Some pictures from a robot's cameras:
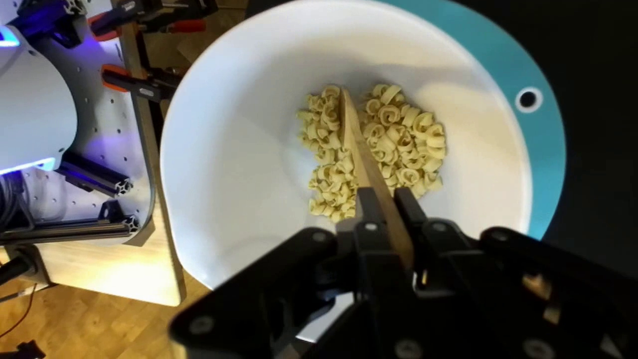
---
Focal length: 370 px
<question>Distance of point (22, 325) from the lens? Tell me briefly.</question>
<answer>About 91.3 inches from the camera.</answer>
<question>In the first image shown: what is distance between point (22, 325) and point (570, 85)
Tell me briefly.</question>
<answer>Close to 121.0 inches.</answer>
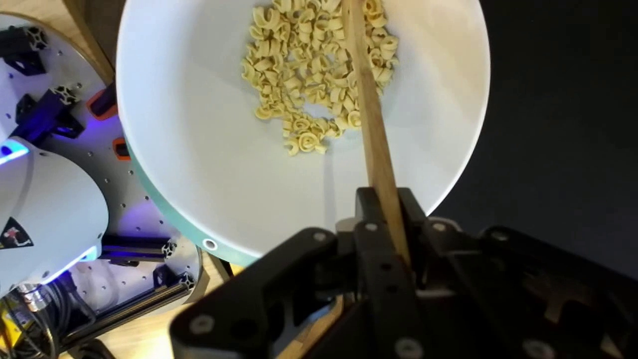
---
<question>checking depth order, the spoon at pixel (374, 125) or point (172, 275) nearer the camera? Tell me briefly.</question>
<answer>I'd say the spoon at pixel (374, 125).</answer>
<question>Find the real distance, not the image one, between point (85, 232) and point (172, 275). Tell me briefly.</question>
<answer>~5.3 inches</answer>
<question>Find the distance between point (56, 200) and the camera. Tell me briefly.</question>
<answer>The depth is 17.0 inches.</answer>
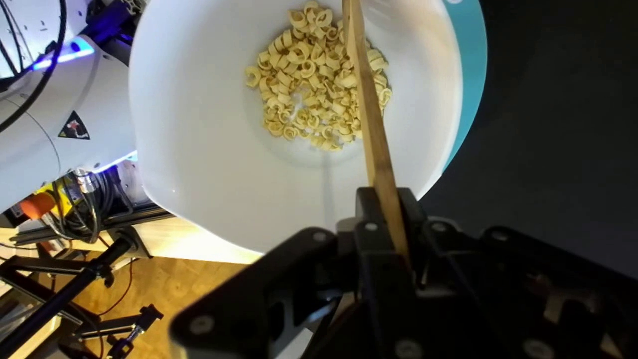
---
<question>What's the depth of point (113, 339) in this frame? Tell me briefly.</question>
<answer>Estimated at 23.5 inches.</answer>
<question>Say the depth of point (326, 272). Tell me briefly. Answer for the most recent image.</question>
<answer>Approximately 4.7 inches.</answer>
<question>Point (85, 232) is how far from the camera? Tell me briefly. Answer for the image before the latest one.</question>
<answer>18.4 inches or so.</answer>
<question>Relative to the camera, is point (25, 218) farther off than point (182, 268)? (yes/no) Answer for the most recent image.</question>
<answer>no</answer>
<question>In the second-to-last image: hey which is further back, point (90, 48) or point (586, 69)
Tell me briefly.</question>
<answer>Farther: point (90, 48)</answer>
